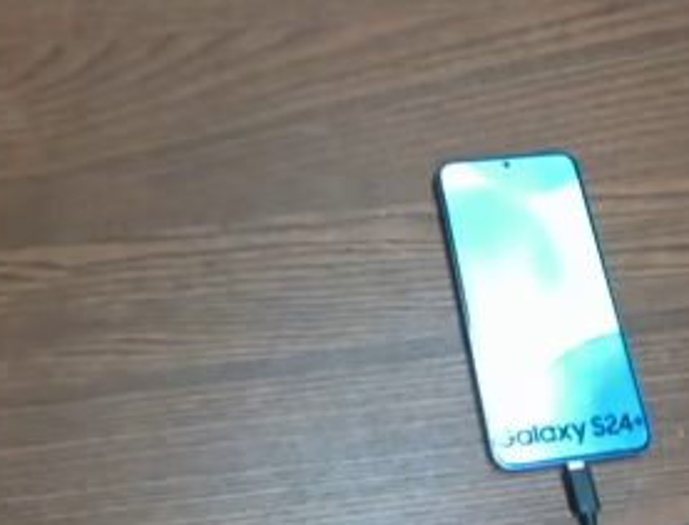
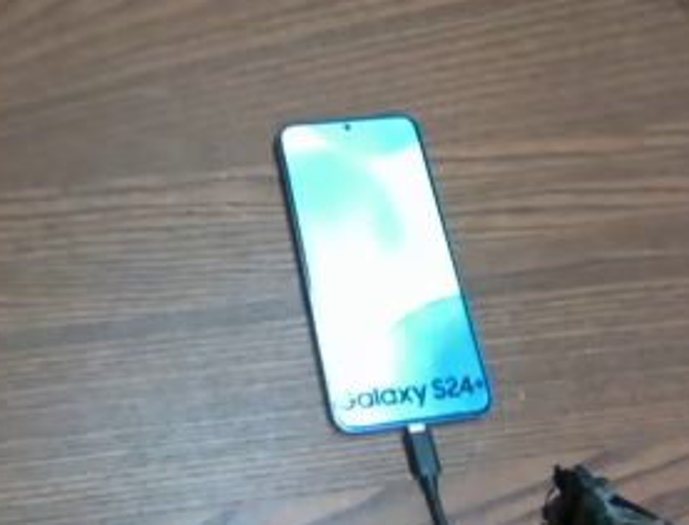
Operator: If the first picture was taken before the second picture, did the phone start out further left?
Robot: No
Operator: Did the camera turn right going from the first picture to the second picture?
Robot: Yes
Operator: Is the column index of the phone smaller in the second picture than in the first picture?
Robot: Yes
